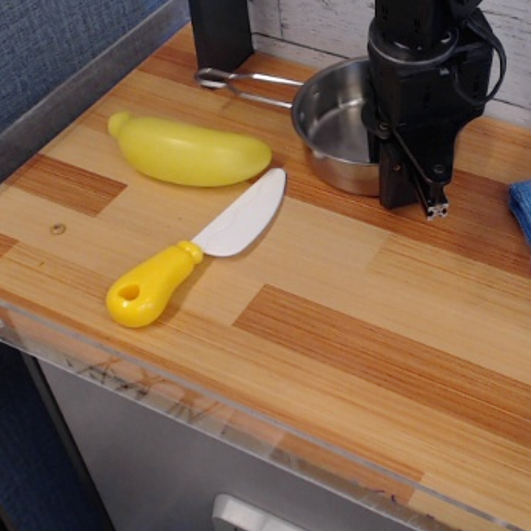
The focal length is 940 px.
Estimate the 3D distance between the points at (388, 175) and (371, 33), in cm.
7.6
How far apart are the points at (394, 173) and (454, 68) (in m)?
0.061
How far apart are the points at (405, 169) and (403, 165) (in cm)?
0.3
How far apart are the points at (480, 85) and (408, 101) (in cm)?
3.6
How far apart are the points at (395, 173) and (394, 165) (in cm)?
0.6
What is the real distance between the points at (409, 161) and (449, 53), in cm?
6.1
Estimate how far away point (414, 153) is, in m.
0.434
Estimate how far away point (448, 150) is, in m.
0.436
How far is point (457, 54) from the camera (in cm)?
41.7
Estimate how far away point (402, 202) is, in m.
0.492
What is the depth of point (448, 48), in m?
0.411
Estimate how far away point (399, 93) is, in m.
0.426
